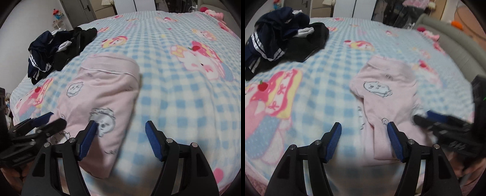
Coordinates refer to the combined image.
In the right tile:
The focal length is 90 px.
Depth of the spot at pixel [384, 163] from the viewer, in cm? 9 centimeters
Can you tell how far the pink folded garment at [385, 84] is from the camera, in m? 0.15 meters
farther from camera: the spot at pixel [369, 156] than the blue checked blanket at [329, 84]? no
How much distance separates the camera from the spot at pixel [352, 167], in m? 0.08 meters
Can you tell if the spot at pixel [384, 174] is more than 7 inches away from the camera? no
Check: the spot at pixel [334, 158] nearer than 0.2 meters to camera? yes
